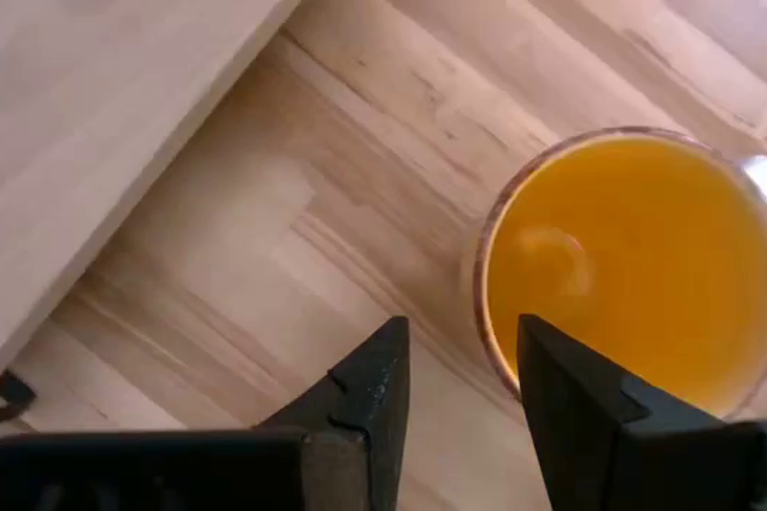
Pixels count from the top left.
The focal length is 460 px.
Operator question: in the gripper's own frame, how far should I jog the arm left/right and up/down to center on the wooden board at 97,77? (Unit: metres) 0.137 left; 0.058 up
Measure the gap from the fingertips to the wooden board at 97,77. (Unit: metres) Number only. 0.176
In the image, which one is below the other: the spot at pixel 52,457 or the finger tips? the spot at pixel 52,457
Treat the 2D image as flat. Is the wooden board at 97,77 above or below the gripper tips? above
